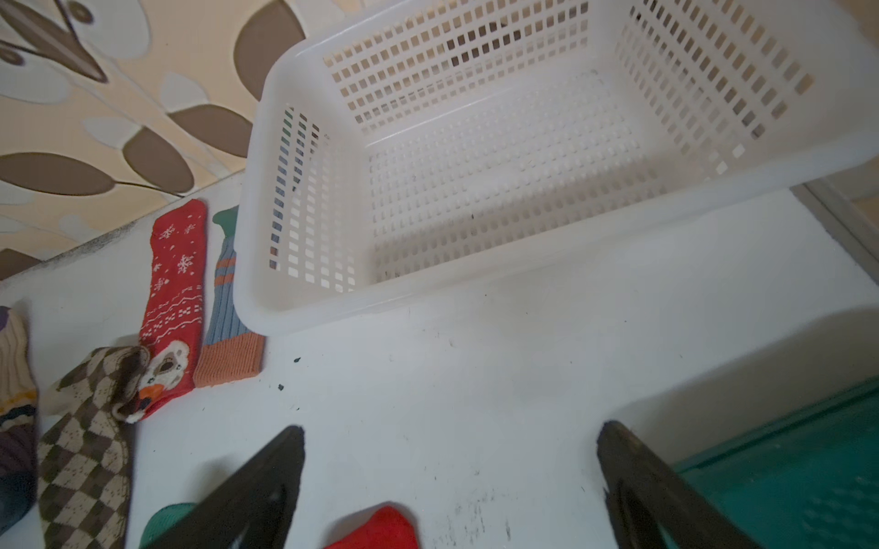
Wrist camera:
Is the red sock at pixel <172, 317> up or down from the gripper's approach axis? down
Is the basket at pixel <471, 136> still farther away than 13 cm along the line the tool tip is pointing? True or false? true
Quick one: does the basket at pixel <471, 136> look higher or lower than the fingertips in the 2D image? higher
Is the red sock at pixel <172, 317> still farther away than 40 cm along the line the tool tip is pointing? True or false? false
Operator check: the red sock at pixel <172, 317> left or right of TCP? left
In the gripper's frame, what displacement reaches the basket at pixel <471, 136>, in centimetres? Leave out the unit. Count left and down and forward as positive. [-3.1, -6.2, 29.5]
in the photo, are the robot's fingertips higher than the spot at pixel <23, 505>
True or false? true
